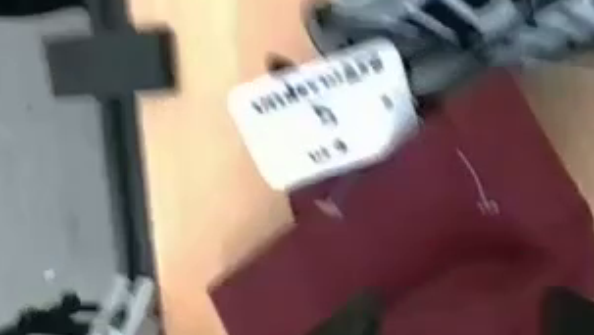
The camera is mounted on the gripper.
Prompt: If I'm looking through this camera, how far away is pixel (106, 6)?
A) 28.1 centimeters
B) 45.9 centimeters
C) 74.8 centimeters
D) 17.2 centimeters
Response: A) 28.1 centimeters

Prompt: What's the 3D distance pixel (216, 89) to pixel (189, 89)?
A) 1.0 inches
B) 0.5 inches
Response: B) 0.5 inches

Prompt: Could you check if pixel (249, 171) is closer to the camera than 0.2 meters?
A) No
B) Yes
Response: A) No

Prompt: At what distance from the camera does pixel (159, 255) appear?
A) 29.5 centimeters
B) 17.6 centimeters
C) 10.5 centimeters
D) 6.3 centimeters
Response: A) 29.5 centimeters

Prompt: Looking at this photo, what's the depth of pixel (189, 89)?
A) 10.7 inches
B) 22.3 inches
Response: A) 10.7 inches

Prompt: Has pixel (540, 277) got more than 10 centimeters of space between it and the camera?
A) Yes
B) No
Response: A) Yes

